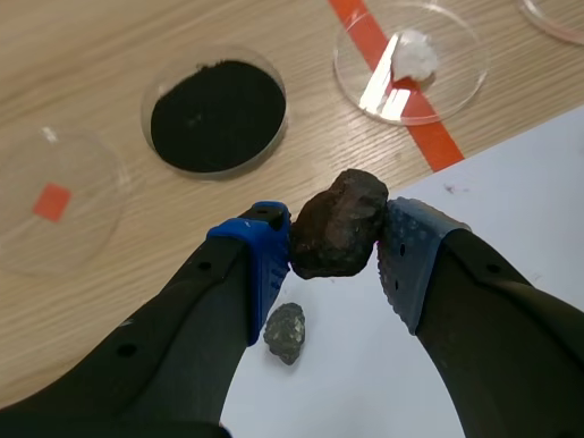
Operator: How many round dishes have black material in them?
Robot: There is one dish with black material in it.
Operator: how far apart the small grey mineral near (286,331) and the white paper near (518,226)
Roughly is fine.
Robot: around 0.14 metres
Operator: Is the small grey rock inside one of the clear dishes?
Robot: No, it's on the paper.
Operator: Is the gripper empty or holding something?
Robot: Holding something
Operator: Report the depth value at the small grey mineral near (286,331). Roughly is fine.
Robot: around 0.21 metres
